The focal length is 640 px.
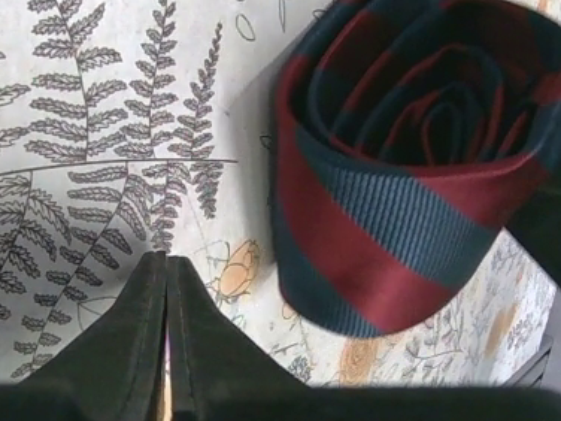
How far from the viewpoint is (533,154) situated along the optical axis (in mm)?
170

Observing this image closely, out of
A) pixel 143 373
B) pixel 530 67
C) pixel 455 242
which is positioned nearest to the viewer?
pixel 143 373

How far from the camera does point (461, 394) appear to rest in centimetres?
3.6

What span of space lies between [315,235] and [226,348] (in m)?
0.08

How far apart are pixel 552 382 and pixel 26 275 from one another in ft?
2.55

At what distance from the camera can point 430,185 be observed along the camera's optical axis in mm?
155

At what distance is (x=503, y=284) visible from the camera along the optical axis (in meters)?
0.49

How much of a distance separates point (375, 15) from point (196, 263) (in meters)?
0.09

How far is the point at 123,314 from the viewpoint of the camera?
0.10 m

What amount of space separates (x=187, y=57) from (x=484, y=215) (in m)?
0.08

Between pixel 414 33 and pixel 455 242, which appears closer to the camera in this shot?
pixel 455 242

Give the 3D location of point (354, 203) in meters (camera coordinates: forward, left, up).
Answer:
(0.159, -0.017, 0.002)

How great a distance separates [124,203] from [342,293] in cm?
6.9

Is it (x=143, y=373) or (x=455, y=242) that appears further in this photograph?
(x=455, y=242)

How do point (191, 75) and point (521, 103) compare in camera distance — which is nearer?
point (191, 75)

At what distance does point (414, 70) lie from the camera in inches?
7.91

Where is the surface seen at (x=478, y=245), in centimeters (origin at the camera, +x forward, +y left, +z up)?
(18.0, -5.1, -0.9)

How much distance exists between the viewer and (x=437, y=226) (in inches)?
6.48

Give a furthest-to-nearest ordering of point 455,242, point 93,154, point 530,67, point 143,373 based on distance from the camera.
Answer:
1. point 530,67
2. point 455,242
3. point 93,154
4. point 143,373

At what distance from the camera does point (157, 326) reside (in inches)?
3.97

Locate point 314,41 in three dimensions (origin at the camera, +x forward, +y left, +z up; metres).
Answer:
(0.181, -0.009, 0.047)

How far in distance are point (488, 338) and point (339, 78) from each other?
1.178 ft

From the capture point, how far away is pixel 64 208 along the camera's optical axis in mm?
124
